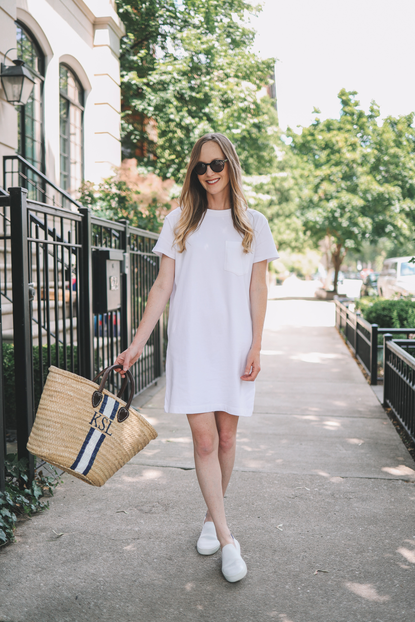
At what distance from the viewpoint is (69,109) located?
10781 millimetres

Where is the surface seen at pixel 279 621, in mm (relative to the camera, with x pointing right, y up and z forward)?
(308, -1325, 2221)

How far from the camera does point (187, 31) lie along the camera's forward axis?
529 inches

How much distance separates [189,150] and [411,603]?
1240 centimetres

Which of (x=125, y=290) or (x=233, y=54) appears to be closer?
(x=125, y=290)

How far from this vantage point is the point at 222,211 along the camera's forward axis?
8.69 ft

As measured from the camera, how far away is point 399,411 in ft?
17.1

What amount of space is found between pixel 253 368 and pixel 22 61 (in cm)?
649

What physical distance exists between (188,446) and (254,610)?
2.38 m

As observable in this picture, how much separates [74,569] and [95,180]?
975 cm

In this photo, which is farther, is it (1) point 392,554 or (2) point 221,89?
(2) point 221,89

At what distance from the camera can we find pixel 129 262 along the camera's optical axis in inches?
233

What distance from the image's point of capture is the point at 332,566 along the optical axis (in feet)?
8.73

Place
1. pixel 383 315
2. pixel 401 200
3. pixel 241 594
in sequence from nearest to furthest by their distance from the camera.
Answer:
pixel 241 594
pixel 383 315
pixel 401 200

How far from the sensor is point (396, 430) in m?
5.13

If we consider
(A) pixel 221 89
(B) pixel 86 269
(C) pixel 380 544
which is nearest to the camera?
(C) pixel 380 544

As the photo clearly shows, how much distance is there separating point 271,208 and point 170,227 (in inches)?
1037

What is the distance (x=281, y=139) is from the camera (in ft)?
88.5

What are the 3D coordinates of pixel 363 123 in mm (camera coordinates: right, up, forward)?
(7314, 8831, 24531)

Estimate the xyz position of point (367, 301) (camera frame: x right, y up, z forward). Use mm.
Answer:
(3852, 230, 12547)

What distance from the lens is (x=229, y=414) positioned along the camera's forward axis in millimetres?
2678

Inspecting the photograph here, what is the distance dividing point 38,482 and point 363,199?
23.3 m

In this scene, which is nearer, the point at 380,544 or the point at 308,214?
the point at 380,544
